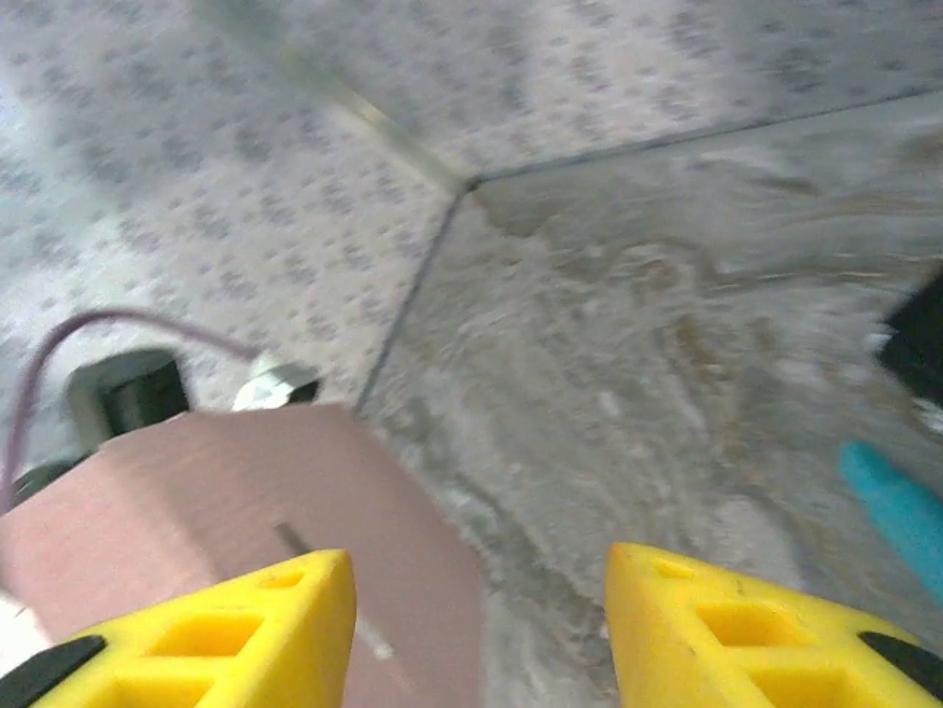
1. What lateral offset do the fingertips have to make up to be aligned with the blue tube?
right by 21.2 cm
2. What depth does the camera see the blue tube at?
28.1 cm
